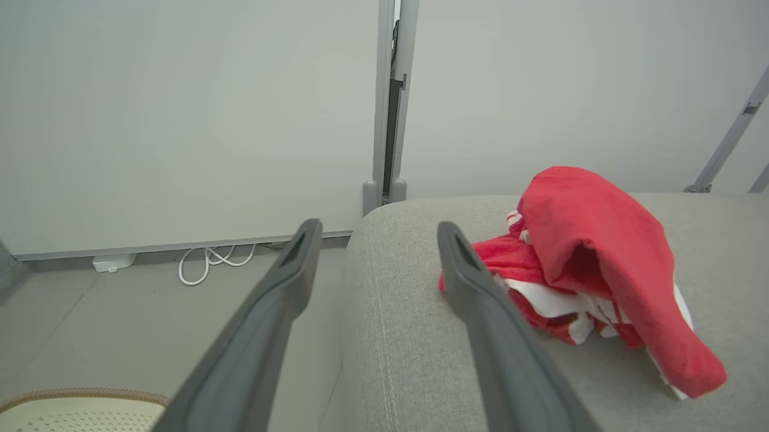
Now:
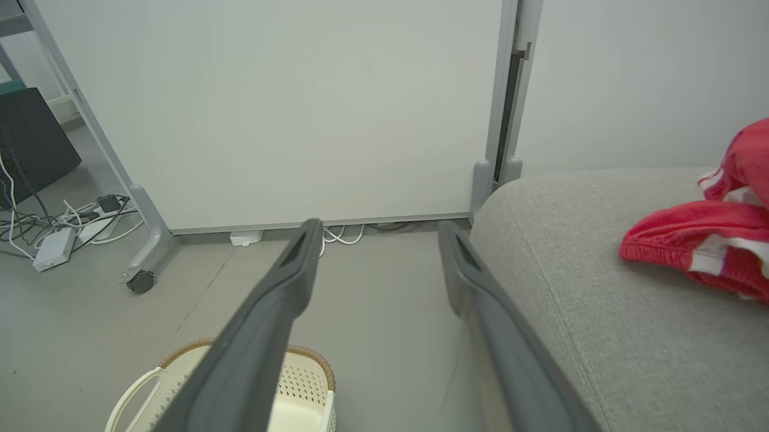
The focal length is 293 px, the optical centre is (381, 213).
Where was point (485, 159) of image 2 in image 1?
[373, 180]
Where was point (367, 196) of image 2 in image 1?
[255, 215]
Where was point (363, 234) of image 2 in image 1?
[253, 254]
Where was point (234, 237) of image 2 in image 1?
[98, 262]
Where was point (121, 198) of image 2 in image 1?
out of view
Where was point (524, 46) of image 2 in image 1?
[401, 77]
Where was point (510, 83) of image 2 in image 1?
[391, 110]
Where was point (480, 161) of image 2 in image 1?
[368, 181]
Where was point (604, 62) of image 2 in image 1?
[471, 96]
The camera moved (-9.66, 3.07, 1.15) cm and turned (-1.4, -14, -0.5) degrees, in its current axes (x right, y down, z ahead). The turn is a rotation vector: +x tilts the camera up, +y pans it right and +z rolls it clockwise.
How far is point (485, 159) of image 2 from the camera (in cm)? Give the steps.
In image 1: (373, 180)
Lens distortion: small
With the camera's turn undone = (373, 180) rotated by (1.4, 14, 0.5) degrees = (446, 172)
Disparity in x = 446 - 485 = -39 px
Pixels from centre = 446 - 381 = 65 px
Depth = (focal length × move right - pixels from centre × move ahead) / disparity = (293 × (-9.66) - 65 × 1.15) / (-39) = (-2830.38 - 74.75) / (-39) = -2905.13 / (-39) = 74.5 cm
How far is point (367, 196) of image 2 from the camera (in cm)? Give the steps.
In image 1: (255, 215)
Lens distortion: small
With the camera's turn undone = (255, 215) rotated by (1.4, 14, 0.5) degrees = (333, 207)
Disparity in x = 333 - 367 = -34 px
Pixels from centre = 333 - 381 = -48 px
Depth = (focal length × move right - pixels from centre × move ahead) / disparity = (293 × (-9.66) - (-48) × 1.15) / (-34) = (-2830.38 - (-55.2)) / (-34) = -2775.18 / (-34) = 81.6 cm
